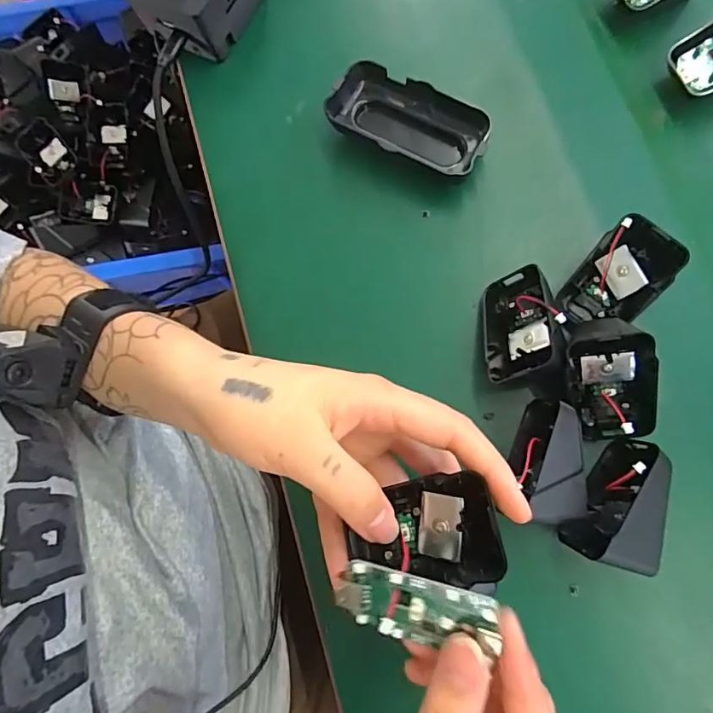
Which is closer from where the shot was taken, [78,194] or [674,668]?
[674,668]

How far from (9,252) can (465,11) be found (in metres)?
0.362

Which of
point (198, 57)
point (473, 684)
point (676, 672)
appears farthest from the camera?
point (198, 57)

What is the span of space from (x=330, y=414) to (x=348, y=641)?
324mm

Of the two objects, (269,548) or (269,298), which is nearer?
(269,298)

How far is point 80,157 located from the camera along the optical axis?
0.562 m

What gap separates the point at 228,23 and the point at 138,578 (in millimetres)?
384

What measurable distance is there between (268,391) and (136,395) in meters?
0.093

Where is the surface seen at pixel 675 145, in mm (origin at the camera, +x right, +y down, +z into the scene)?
(225, -148, 323)

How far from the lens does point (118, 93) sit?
0.560 meters

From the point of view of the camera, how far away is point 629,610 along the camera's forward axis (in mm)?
274

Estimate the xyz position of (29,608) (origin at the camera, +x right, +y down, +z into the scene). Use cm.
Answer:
(-13.1, 10.1, 21.2)

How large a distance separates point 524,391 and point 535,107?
0.682 ft

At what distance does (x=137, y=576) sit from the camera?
301 millimetres

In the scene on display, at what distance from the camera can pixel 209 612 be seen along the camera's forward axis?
34.0 centimetres

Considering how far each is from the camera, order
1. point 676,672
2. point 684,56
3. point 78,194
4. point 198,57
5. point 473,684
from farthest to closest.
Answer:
point 78,194
point 198,57
point 684,56
point 676,672
point 473,684

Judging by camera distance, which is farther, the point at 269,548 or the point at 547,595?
the point at 269,548

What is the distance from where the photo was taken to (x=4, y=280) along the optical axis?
0.301 meters

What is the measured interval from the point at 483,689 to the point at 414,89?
33.8 cm

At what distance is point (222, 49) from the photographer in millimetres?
365

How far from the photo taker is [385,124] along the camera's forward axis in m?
0.354

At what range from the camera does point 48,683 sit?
0.214 meters

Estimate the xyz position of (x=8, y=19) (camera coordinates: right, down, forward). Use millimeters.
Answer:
(-444, -435, 646)
